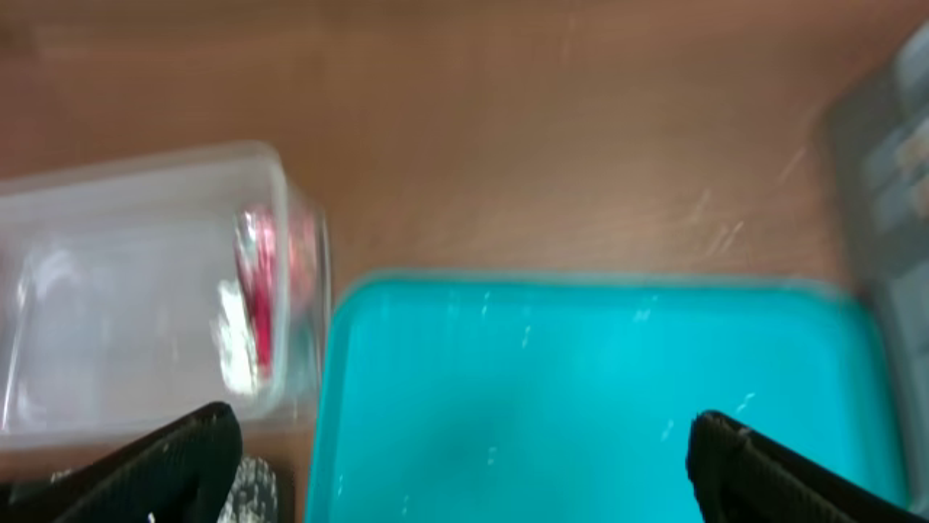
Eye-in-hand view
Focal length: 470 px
The axial distance from the jaws to the white tissue @ x=234, y=311 is 24.2 centimetres.
